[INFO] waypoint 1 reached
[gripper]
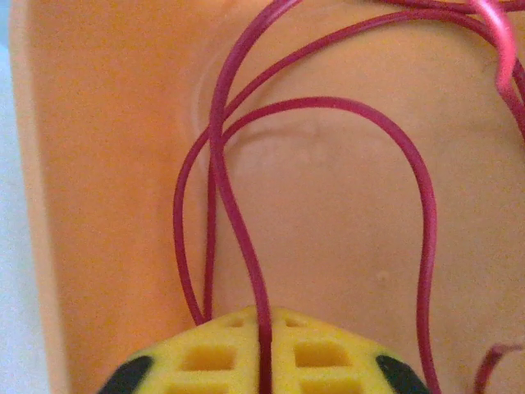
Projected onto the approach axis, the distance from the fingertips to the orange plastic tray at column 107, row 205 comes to 0.012 m.
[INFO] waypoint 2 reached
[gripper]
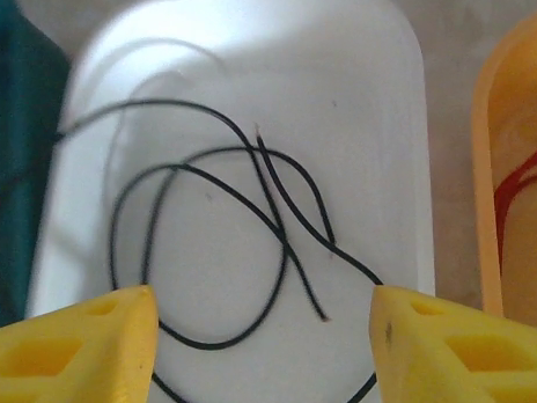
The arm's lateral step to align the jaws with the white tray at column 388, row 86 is 0.062 m to the right.
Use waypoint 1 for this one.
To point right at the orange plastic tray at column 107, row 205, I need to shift 0.044 m to the left and 0.032 m up.
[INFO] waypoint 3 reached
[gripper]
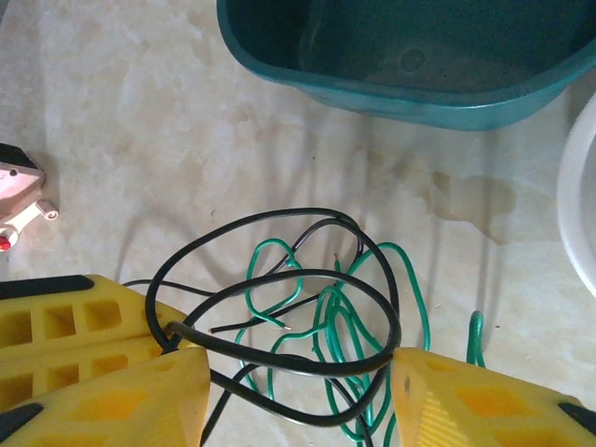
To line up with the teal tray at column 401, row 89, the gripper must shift right.
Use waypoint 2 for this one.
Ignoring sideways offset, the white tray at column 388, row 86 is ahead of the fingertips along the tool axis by 0.142 m.
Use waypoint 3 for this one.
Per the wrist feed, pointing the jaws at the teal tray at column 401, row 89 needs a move up.
